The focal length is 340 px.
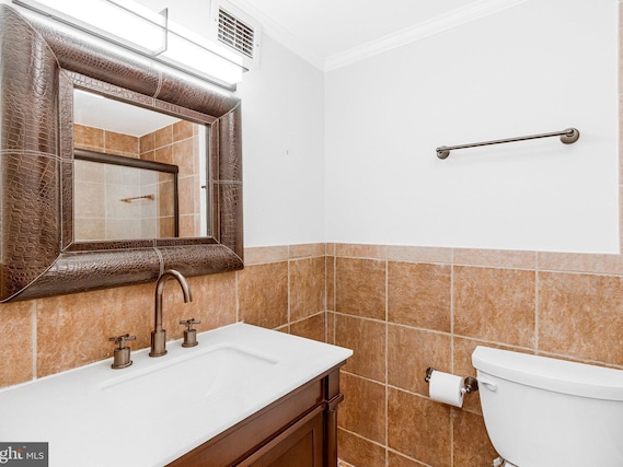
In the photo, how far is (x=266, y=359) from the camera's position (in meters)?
1.10

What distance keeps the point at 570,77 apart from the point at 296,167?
1.18 meters

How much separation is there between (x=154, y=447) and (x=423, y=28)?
5.93 feet

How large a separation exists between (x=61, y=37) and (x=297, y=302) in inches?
51.5

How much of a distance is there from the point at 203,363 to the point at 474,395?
1113 millimetres

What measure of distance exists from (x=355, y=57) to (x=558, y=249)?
1322 millimetres

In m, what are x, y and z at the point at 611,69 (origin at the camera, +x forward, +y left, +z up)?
(1.14, -1.04, 0.57)

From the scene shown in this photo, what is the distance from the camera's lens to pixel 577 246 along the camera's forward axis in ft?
3.97

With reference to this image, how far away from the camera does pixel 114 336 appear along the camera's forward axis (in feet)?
3.50

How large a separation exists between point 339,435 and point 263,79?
6.17 ft

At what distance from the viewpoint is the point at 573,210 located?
1214 mm

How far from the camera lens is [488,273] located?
4.54 ft

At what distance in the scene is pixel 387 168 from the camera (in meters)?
1.69

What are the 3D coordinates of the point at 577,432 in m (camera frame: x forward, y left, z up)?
(1.05, -0.85, -0.64)

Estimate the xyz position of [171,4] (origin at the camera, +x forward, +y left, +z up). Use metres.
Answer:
(1.20, 0.49, 0.80)

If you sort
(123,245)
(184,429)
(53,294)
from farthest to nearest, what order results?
1. (123,245)
2. (53,294)
3. (184,429)

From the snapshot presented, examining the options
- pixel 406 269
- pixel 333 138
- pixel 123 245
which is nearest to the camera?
pixel 123 245

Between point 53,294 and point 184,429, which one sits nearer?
point 184,429

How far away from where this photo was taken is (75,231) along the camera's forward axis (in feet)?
3.18

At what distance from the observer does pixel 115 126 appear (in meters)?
1.07

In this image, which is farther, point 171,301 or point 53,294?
point 171,301

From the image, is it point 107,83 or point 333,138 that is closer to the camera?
point 107,83

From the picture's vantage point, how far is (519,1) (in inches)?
51.4
